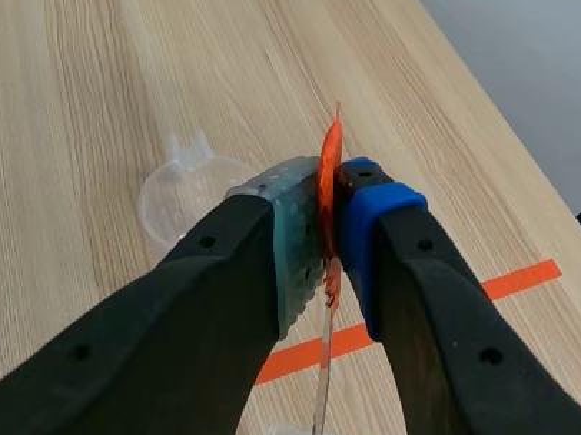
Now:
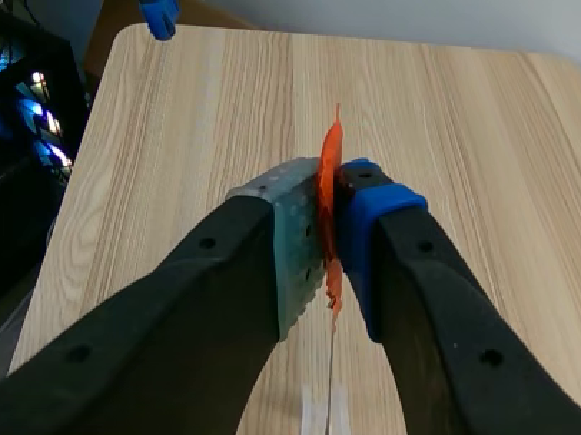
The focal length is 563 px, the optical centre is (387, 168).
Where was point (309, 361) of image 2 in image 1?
[171, 147]
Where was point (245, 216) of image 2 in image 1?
on the gripper
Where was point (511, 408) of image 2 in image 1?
on the gripper
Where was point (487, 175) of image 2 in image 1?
[294, 7]
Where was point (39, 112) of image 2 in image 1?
out of view
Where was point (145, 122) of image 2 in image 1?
out of view
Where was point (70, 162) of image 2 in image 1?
out of view
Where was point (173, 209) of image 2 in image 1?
[17, 56]
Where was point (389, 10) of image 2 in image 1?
out of view
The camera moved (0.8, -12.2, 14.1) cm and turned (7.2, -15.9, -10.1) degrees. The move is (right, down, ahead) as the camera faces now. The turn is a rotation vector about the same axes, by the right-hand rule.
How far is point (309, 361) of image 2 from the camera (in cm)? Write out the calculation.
Match in image 1: (171, 147)
Lens distortion: small
Without the rotation = (171, 147) rotated by (-7.2, 15.9, 10.1) degrees = (337, 195)
Shift in y = 195 - 361 = -166 px
Pixels from centre = 195 - 168 = 27 px
Depth = (focal length * move down - pixels from centre * move ahead) / shift = (563 * (-12.2) - 27 * 14.1) / (-166) = (-6868.6 - 380.7) / (-166) = -7249.3 / (-166) = 43.7 cm
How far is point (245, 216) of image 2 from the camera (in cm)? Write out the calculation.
Match in image 1: it moves with the camera, so can't triangulate
Depth by eye ≈ 9.6 cm
